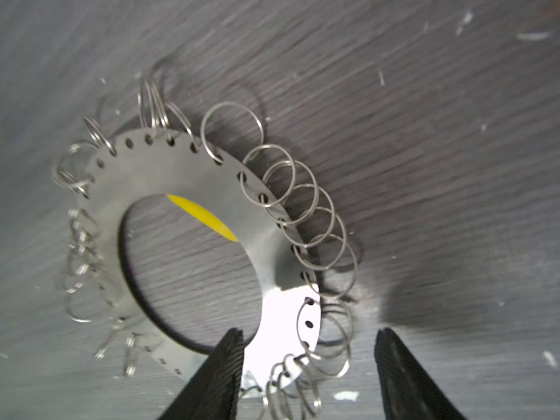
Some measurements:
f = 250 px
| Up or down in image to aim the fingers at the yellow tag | Up. |
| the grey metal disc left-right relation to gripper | Left. |
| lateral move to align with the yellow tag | Left: 5.4cm. |
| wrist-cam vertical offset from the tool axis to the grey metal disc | Up: 4.4cm. |
